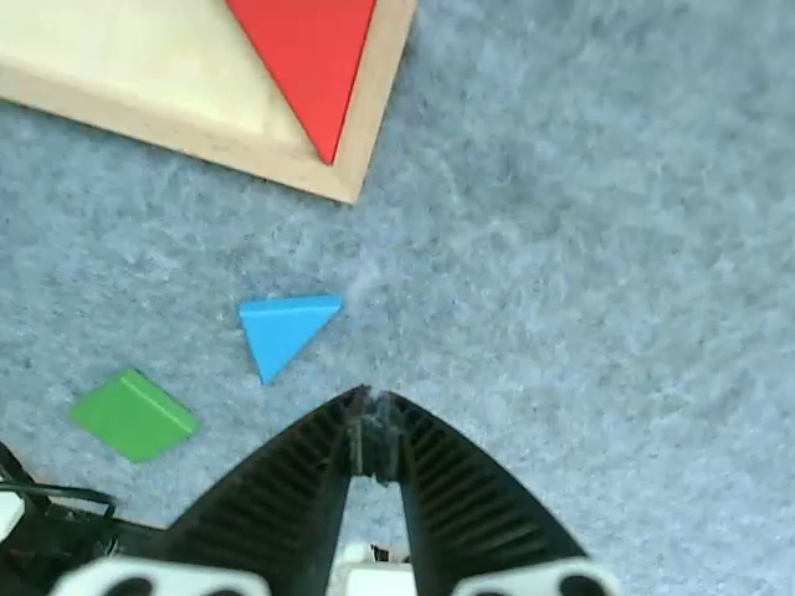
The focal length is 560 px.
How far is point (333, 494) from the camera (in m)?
0.10
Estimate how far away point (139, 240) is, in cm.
18.0
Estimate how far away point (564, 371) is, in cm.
20.3
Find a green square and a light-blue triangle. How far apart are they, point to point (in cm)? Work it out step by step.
Green square: at (128, 412), depth ≈ 21.6 cm
Light-blue triangle: at (280, 325), depth ≈ 18.7 cm
Gap across the image ≈ 7.4 cm
Depth gap = 21.6 − 18.7 = 2.9 cm
Distance = √(gap across the image² + depth gap²) = √(7.4² + 2.9²) = 7.9 cm
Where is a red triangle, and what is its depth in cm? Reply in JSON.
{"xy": [307, 42], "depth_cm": 13.9}
